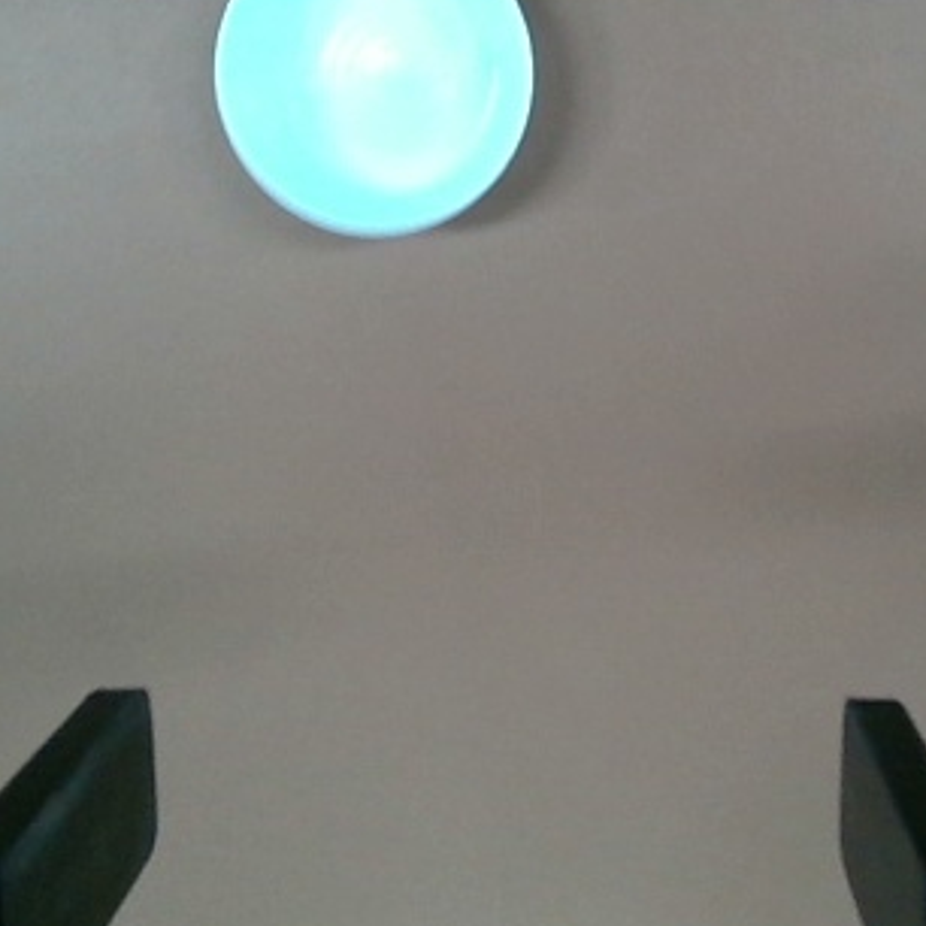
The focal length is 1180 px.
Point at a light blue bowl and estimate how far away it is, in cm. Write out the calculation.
Location: (373, 49)
Edge pixels: (216, 74), (531, 74)
Apparent span = 531 - 216 = 315 px
Real span ~ 12.1 cm
Depth = focal length * real span / apparent span = 1180 * 12.1 / 315 = 45.3 cm
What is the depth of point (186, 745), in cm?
53.2
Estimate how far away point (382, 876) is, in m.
0.542
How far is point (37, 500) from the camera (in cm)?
51.4
